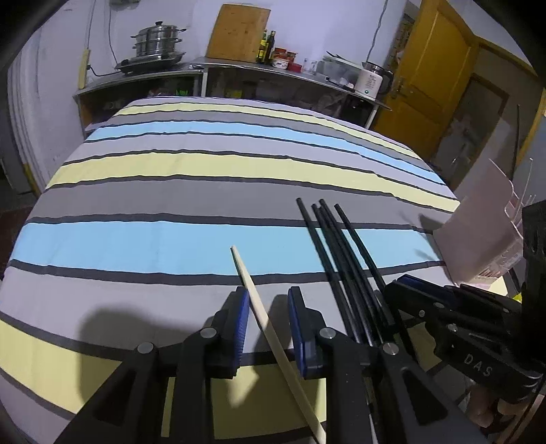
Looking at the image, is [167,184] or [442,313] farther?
[167,184]

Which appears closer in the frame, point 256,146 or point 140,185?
point 140,185

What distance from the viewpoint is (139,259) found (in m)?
0.124

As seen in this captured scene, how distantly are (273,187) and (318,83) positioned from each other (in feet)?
3.370

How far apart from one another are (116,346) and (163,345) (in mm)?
32

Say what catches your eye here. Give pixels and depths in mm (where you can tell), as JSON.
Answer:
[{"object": "striped tablecloth", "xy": [171, 191], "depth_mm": 167}, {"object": "steel counter", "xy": [242, 63]}, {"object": "yellow door", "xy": [437, 79]}, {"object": "pale wooden chopstick", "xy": [259, 307], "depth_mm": 123}]

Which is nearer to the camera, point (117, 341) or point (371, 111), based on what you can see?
point (117, 341)

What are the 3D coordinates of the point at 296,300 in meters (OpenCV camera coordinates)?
(0.013, 0.031, 0.103)

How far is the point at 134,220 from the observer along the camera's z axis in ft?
0.463

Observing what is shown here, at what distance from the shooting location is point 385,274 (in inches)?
6.40

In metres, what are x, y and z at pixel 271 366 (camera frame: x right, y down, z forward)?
(0.000, 0.073, 0.104)

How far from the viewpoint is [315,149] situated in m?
0.275

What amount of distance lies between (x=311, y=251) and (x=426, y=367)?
0.478 ft

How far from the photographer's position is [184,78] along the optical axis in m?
0.748

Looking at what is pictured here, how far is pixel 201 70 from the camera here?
0.706 metres

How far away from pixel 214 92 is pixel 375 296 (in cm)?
137.7

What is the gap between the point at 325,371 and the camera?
0.206 feet

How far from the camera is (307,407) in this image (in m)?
0.088
